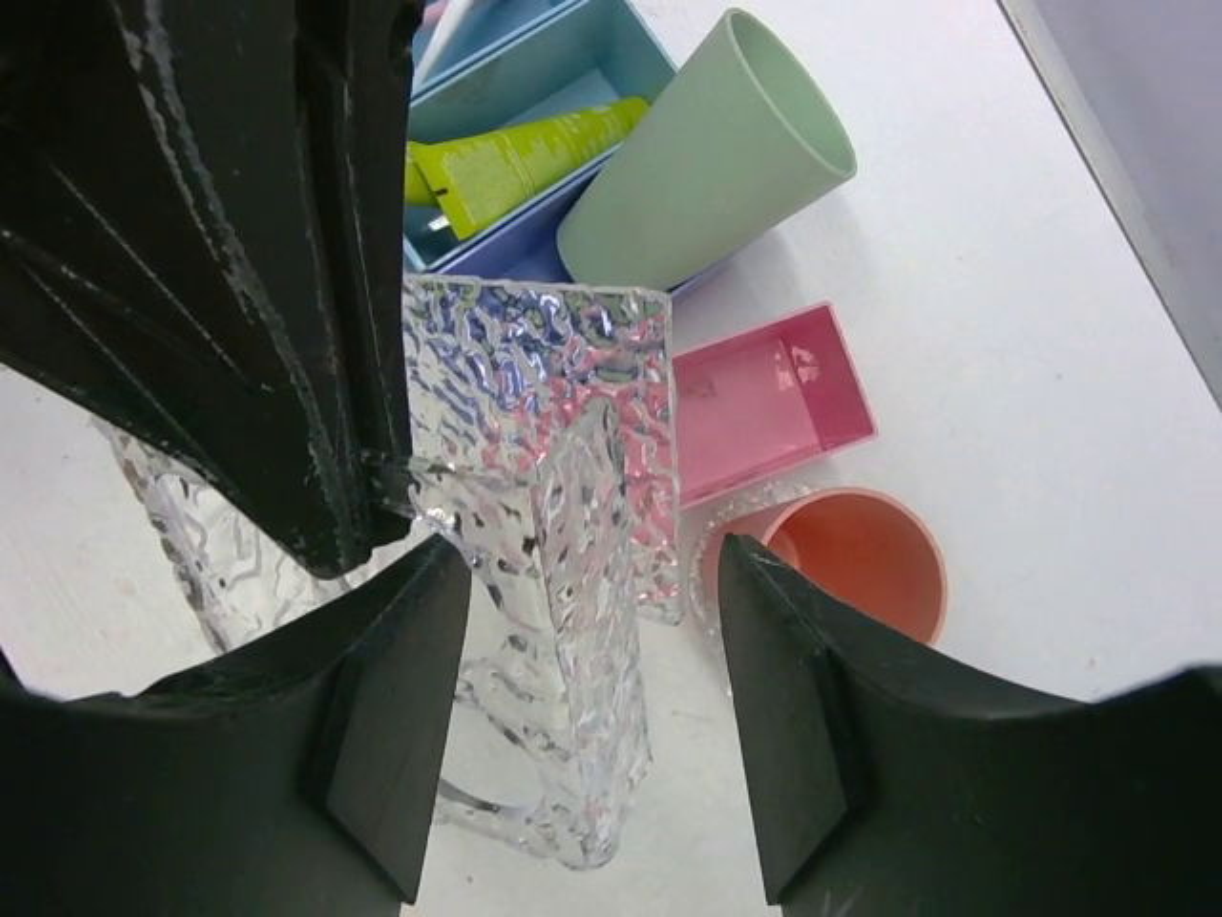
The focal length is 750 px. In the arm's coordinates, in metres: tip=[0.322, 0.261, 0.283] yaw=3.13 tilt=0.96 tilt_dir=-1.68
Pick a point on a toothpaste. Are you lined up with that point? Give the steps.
Toothpaste: pixel (516, 149)
Going straight down, the gripper lands at: (592, 550)
Error right in the image ≈ -0.014 m
Error up in the image ≈ 0.187 m
Image right, in the arm's axes = (cos(yaw), sin(yaw)) = (cos(3.13), sin(3.13)) = (-1.000, 0.012)
Image up, in the arm's axes = (-sin(yaw), cos(yaw)) = (-0.012, -1.000)
Move = error right × image right + error up × image up = -0.014 × (-1.000, 0.012) + 0.187 × (-0.012, -1.000) = (0.012, -0.187) m
Target = tip + move = (0.322, 0.261) + (0.012, -0.187) = (0.334, 0.074) m
Distance to move = √(0.012² + (-0.187)²) = 0.187 m
Lined up (within 0.02 m)? 0.187 ≥ 0.02, so no
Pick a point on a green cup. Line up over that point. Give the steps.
Green cup: pixel (707, 172)
Going straight down, the gripper lands at: (592, 550)
Error right in the image ≈ 0.063 m
Error up in the image ≈ 0.149 m
Image right, in the arm's axes = (cos(yaw), sin(yaw)) = (cos(3.13), sin(3.13)) = (-1.000, 0.012)
Image up, in the arm's axes = (-sin(yaw), cos(yaw)) = (-0.012, -1.000)
Move = error right × image right + error up × image up = 0.063 × (-1.000, 0.012) + 0.149 × (-0.012, -1.000) = (-0.065, -0.148) m
Target = tip + move = (0.322, 0.261) + (-0.065, -0.148) = (0.257, 0.113) m
Distance to move = √((-0.065)² + (-0.148)²) = 0.162 m
Lined up to begin with (within 0.02 m)? 0.162 ≥ 0.02, so no
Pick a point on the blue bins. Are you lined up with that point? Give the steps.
Blue bins: pixel (573, 67)
Going straight down, the gripper lands at: (592, 550)
Error right in the image ≈ 0.018 m, ignoring height (the point only appears left of the landing spot because of the viewpoint)
Error up in the image ≈ 0.262 m
Image right, in the arm's axes = (cos(yaw), sin(yaw)) = (cos(3.13), sin(3.13)) = (-1.000, 0.012)
Image up, in the arm's axes = (-sin(yaw), cos(yaw)) = (-0.012, -1.000)
Move = error right × image right + error up × image up = 0.018 × (-1.000, 0.012) + 0.262 × (-0.012, -1.000) = (-0.021, -0.262) m
Target = tip + move = (0.322, 0.261) + (-0.021, -0.262) = (0.301, -0.001) m
Distance to move = √((-0.021)² + (-0.262)²) = 0.263 m
Lined up (within 0.02 m)? 0.263 ≥ 0.02, so no
